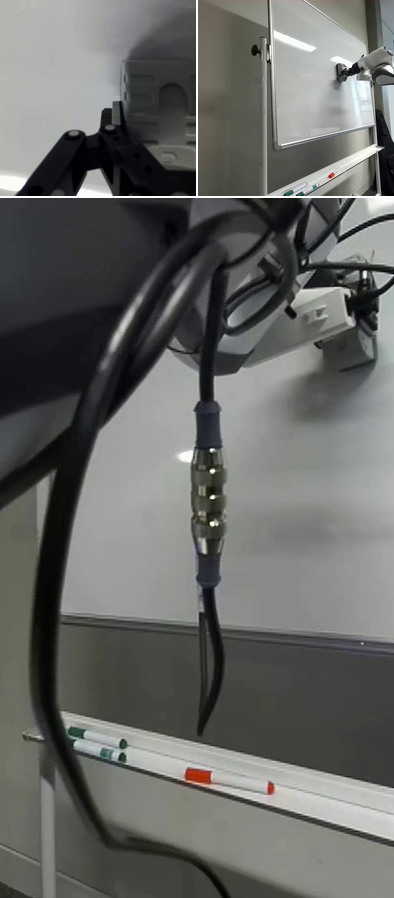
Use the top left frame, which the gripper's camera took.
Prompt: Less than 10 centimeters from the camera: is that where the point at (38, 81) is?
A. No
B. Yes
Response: A

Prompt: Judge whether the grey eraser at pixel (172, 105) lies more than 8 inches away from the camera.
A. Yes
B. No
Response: B

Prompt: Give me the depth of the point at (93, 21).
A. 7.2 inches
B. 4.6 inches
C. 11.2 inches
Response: A

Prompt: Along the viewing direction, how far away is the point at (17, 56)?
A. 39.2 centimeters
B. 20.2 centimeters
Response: B

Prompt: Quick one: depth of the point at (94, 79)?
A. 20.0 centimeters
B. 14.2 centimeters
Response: A

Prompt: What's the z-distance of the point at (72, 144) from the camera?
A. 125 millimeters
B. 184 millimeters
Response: A

